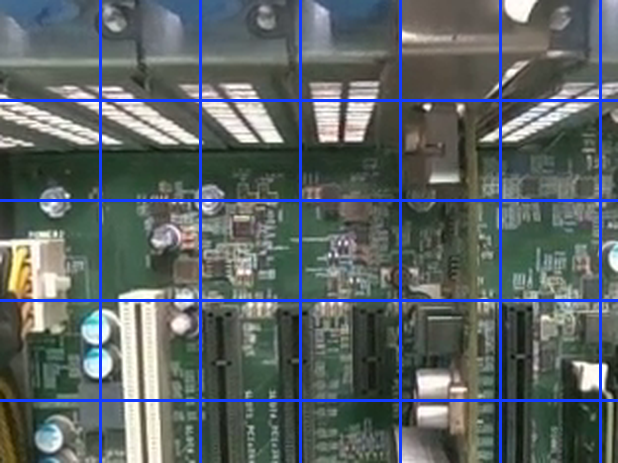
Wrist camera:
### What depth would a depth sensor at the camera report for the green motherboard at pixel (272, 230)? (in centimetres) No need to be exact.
22 cm

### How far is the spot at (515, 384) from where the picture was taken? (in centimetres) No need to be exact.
21 cm

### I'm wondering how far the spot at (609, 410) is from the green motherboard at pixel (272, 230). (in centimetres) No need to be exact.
10 cm

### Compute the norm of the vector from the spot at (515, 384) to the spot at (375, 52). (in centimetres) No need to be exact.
13 cm

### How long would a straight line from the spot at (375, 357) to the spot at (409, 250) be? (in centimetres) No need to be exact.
3 cm

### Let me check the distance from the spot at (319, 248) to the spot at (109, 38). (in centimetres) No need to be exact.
12 cm

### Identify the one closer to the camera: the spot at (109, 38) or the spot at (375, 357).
the spot at (109, 38)

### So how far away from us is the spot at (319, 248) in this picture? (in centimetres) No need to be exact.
22 cm

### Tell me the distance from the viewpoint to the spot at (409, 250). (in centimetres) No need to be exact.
22 cm

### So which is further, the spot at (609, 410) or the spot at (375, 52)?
the spot at (609, 410)

